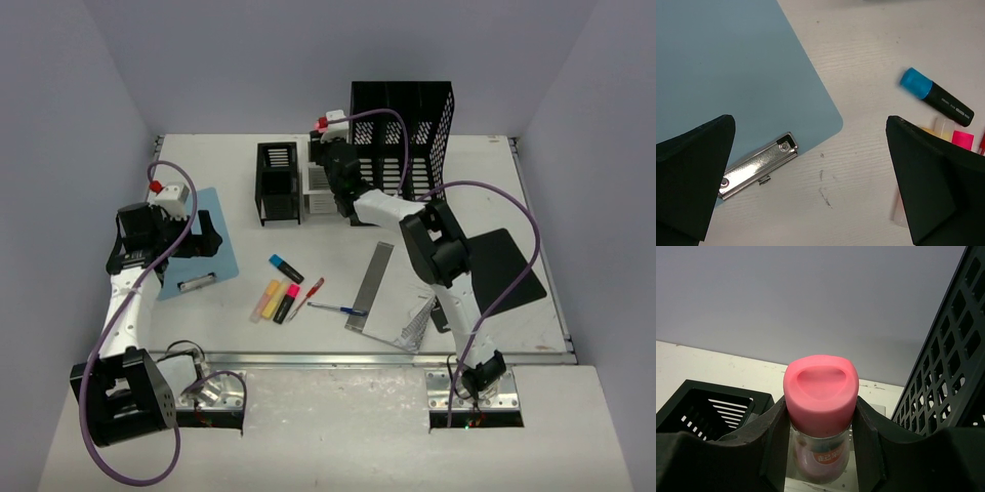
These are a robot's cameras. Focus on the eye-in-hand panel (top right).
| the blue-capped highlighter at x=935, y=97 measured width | 2.5 centimeters |
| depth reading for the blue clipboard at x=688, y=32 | 26.8 centimeters |
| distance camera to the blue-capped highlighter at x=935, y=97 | 30.0 centimeters |
